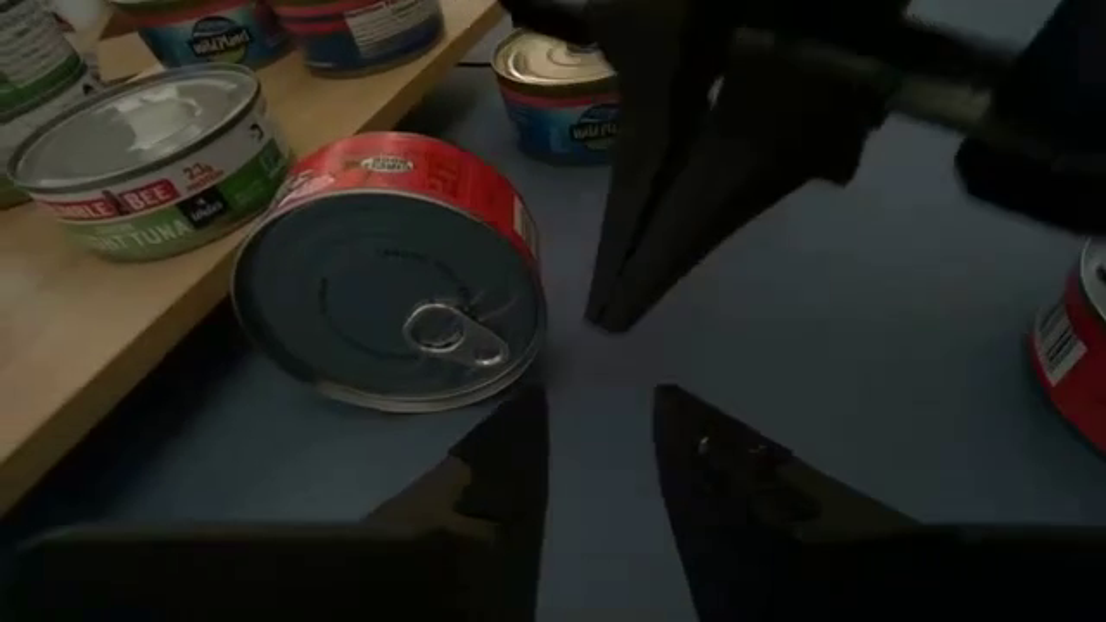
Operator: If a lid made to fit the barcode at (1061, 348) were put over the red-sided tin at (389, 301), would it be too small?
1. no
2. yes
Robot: 2.
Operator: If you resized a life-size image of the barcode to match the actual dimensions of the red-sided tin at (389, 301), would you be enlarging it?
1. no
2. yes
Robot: 2.
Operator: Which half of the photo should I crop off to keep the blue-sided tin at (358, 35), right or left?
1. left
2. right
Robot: 2.
